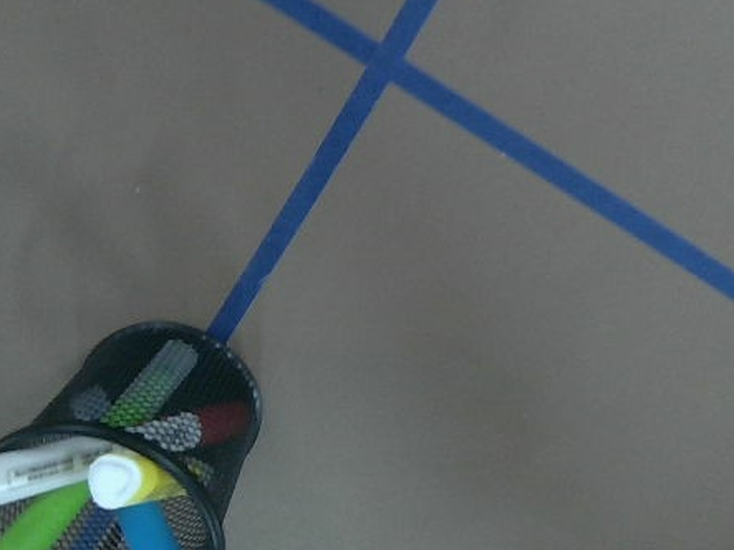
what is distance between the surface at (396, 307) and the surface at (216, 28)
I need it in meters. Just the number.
0.130
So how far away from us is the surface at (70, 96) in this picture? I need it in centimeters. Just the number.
30.0
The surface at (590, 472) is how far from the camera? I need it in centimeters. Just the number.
34.2
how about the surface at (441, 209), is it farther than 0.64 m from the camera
no
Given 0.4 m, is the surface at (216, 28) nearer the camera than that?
yes
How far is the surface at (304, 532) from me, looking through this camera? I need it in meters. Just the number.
0.359
